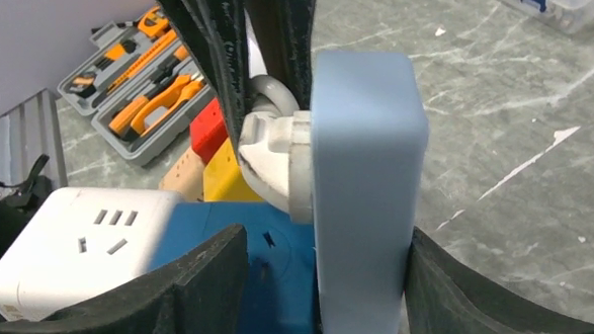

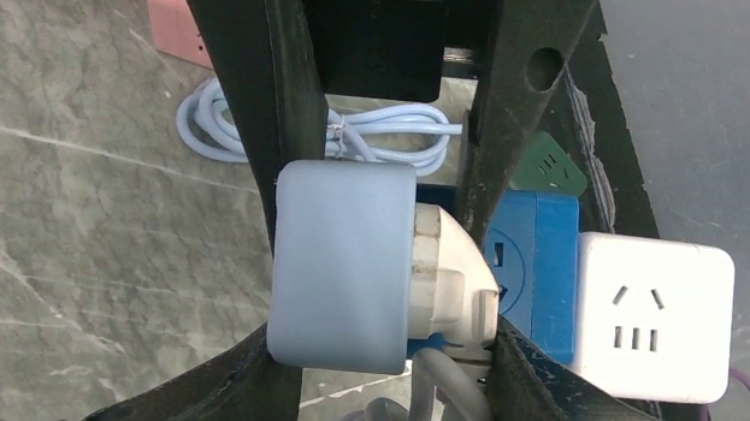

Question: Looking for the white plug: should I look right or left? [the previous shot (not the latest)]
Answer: Left.

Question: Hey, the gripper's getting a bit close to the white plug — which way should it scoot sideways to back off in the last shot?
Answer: Left.

